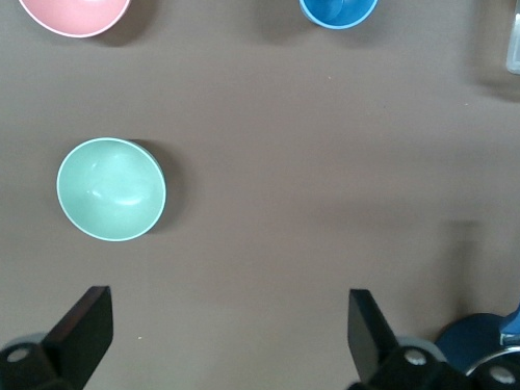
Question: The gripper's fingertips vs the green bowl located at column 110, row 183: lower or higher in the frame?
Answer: lower

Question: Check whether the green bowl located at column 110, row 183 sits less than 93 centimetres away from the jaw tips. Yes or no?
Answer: yes

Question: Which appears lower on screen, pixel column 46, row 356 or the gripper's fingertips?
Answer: pixel column 46, row 356

